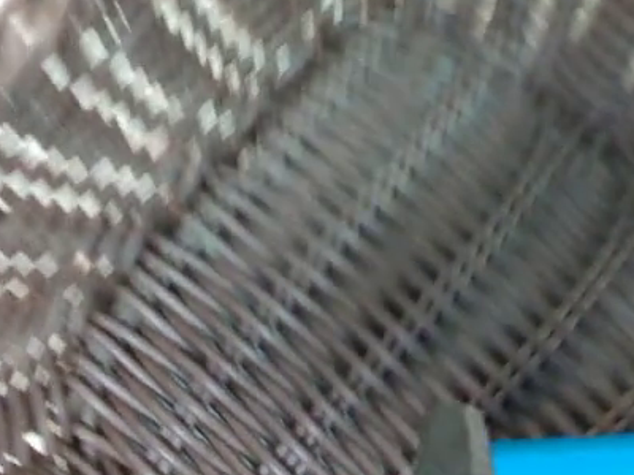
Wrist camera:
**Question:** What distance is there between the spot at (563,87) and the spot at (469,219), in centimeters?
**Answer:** Roughly 3.5 cm in a straight line.

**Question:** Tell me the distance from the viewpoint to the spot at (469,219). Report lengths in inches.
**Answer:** The spot at (469,219) sits about 8.4 in away.

